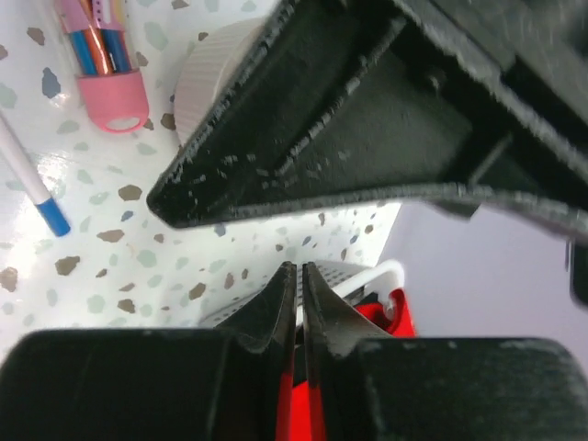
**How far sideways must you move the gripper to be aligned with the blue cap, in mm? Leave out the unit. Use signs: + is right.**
-192

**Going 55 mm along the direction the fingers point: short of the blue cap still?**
yes

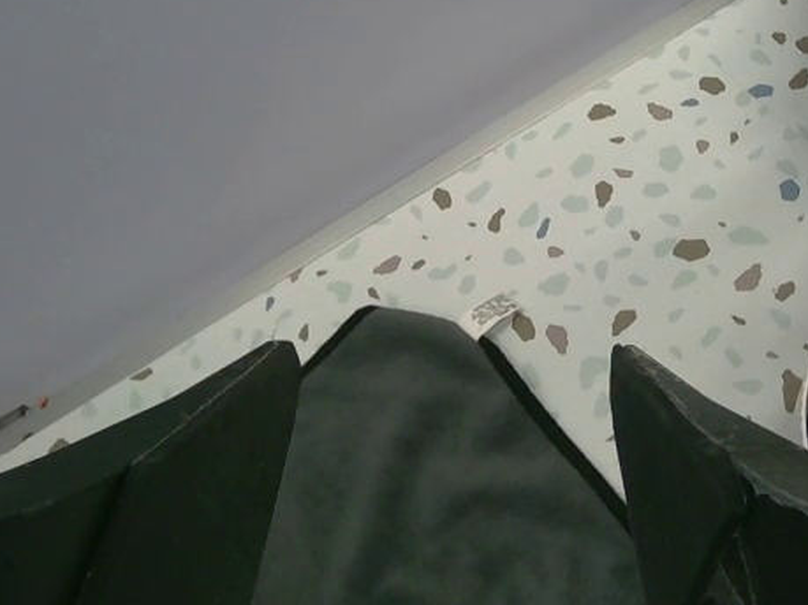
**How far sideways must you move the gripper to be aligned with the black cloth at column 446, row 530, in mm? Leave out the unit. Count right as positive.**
-15

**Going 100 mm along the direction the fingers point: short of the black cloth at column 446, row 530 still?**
no

